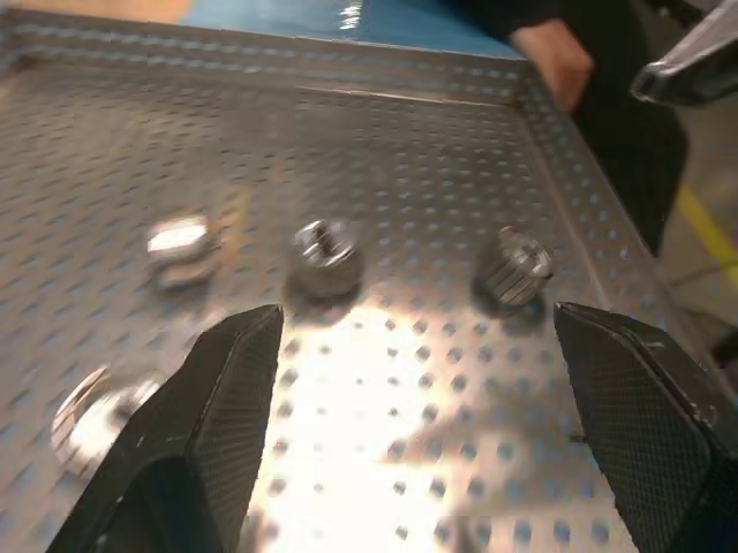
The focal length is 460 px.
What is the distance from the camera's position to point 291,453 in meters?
0.171

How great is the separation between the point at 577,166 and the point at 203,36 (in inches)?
11.47

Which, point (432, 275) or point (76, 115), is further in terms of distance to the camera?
point (76, 115)

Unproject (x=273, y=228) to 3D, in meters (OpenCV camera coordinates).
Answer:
(-0.053, -0.029, 0.250)

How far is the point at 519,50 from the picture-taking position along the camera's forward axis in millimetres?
491

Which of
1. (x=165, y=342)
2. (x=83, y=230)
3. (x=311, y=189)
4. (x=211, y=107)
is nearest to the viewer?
(x=165, y=342)

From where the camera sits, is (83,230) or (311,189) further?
(311,189)

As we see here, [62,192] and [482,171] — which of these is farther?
[482,171]

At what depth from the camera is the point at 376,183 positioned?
0.285 m

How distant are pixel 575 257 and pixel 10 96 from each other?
391mm

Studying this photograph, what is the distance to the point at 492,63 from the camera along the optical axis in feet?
1.177

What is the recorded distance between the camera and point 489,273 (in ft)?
0.776

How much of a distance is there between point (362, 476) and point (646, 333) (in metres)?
0.122

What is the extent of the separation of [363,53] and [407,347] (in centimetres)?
26.1

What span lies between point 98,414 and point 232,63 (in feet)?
0.988

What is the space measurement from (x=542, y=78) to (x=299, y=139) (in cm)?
19.7

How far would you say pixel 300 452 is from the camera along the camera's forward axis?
0.171 metres

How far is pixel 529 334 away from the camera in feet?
0.715

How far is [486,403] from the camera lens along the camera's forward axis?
0.192 metres

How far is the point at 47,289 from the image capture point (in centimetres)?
20.8

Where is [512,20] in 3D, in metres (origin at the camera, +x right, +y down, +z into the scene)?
(0.158, -0.289, 0.488)

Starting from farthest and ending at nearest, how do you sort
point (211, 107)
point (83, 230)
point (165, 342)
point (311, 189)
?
point (211, 107)
point (311, 189)
point (83, 230)
point (165, 342)

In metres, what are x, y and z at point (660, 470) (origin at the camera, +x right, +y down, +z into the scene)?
(0.043, 0.028, 0.066)
